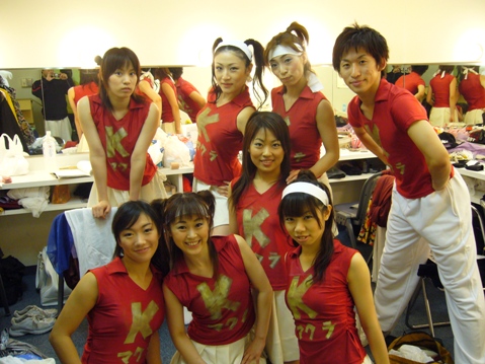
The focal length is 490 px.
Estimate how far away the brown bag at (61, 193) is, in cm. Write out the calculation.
Edges: (51, 194), (70, 194)
True size ≈ 12.5 cm
Apparent size = 70 − 51 = 19 px
Distance from the camera = focal length × true size ÷ apparent size = 490 × 12.5 ÷ 19 = 322.4 cm
